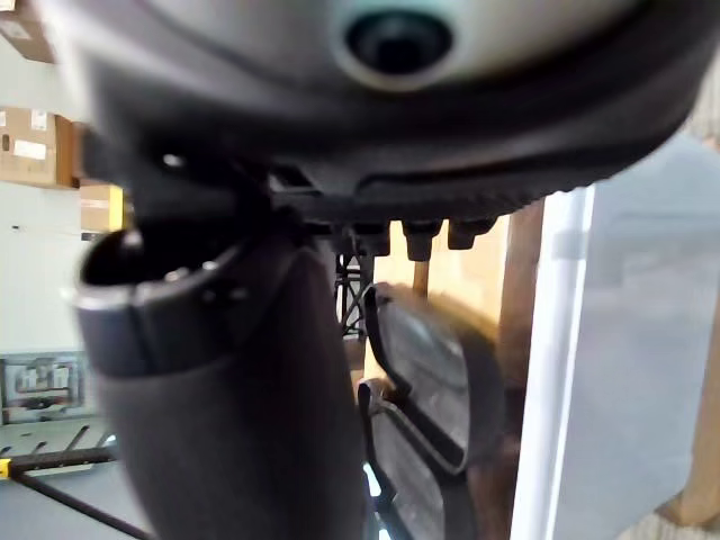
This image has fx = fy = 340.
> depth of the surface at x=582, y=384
I'd say 271 mm.
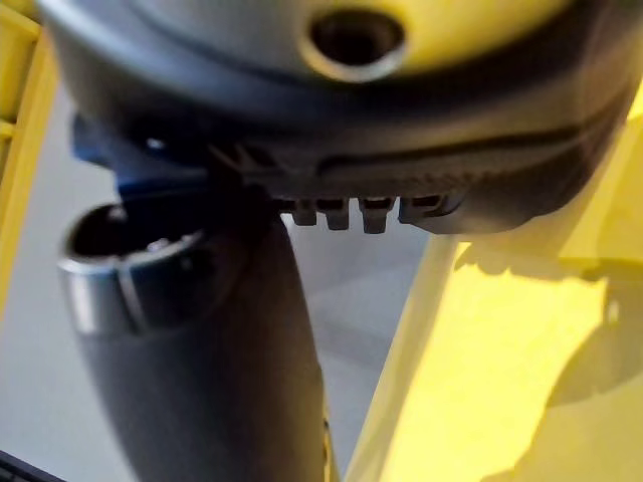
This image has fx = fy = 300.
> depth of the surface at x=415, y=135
I'd say 52 mm.
